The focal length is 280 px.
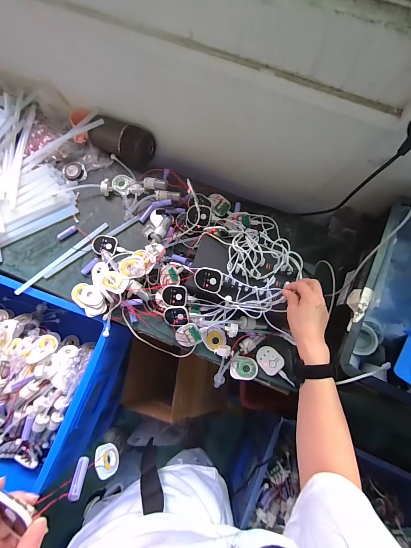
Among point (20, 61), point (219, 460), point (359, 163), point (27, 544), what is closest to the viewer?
point (27, 544)

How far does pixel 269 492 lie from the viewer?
0.781m

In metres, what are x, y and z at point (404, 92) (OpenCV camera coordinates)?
(0.294, -0.268, 0.410)

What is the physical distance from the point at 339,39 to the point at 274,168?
1.050 feet

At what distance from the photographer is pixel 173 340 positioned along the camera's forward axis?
620 millimetres

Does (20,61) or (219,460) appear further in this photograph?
(219,460)

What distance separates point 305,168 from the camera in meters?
0.650

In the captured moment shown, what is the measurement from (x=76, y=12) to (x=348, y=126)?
1.783ft

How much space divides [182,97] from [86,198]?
339 mm

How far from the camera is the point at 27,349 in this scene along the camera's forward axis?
0.680 metres

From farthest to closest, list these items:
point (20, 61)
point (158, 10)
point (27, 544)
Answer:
point (20, 61)
point (158, 10)
point (27, 544)

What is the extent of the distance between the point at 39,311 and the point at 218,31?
83.3cm

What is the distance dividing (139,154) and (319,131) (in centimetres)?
41.0

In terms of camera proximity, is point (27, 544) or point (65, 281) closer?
point (27, 544)

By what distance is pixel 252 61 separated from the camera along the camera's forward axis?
44.9 centimetres

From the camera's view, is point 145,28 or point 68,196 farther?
point 68,196

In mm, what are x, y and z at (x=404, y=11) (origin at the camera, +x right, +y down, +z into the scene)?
(255, -336, 355)

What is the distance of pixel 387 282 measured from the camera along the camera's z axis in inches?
21.00

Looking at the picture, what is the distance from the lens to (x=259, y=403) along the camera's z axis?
895 millimetres

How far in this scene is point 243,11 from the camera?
0.390 m

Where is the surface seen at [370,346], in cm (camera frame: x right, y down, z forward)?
(29.2, 12.9, 49.3)

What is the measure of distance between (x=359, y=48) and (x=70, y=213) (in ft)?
2.128

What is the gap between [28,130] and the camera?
27.68 inches
